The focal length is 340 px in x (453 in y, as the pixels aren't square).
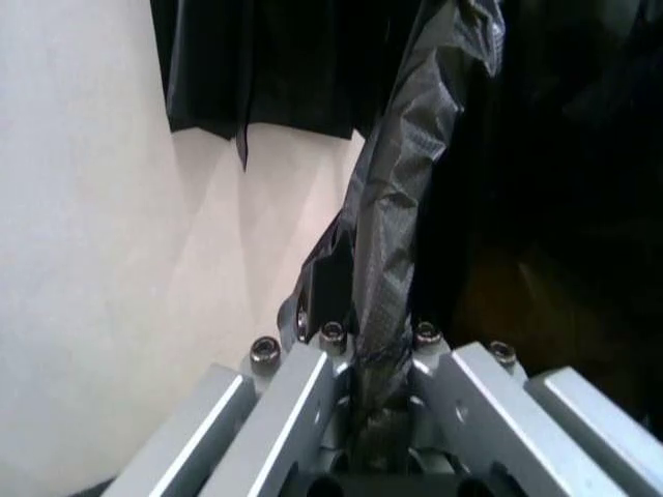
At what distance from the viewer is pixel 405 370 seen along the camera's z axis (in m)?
0.094

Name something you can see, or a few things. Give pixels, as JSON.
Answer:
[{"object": "film", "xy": [388, 281]}]

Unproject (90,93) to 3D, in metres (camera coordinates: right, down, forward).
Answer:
(-0.219, -0.109, 0.306)

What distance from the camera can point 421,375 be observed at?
9.2 cm

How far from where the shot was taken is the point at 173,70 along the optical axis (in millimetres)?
304

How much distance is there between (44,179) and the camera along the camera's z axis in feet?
1.029

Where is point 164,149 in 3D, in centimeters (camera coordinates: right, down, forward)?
(-17.2, -8.0, 34.9)

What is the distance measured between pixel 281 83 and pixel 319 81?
43mm

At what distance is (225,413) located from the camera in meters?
0.075

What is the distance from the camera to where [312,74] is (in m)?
0.369

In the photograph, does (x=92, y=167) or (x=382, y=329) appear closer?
(x=382, y=329)

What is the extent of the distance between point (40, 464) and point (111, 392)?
0.337ft

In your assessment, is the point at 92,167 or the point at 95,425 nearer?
the point at 92,167

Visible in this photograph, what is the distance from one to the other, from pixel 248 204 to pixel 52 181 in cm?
18.9

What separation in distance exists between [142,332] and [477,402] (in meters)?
0.427

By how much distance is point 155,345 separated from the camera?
0.421 metres

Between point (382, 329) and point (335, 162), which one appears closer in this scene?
point (382, 329)

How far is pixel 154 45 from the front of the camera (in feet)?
1.033
